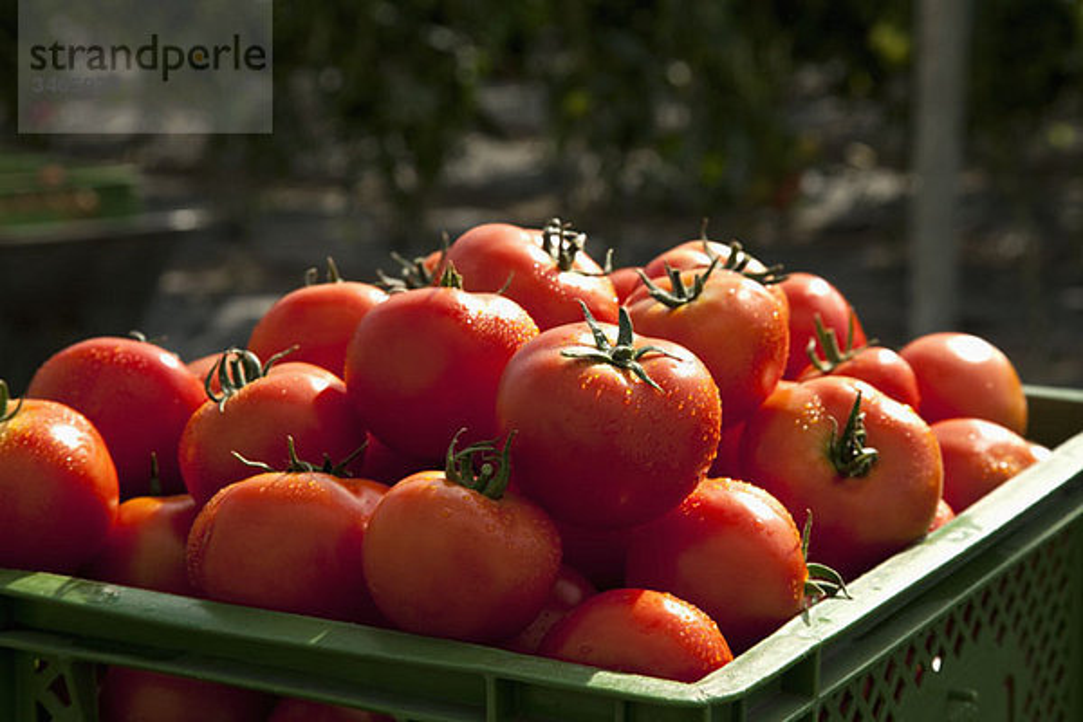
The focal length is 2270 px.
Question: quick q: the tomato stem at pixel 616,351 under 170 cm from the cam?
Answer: Yes.

